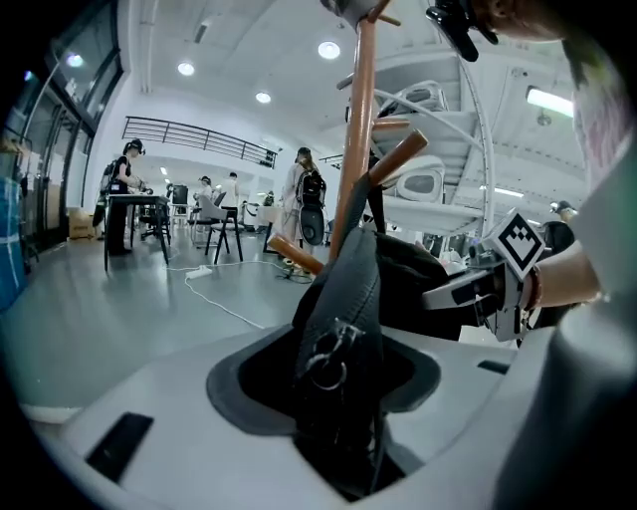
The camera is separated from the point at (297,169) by 5.2 ft.
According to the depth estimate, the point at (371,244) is 0.4 ft from the camera.
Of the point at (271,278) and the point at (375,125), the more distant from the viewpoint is the point at (271,278).
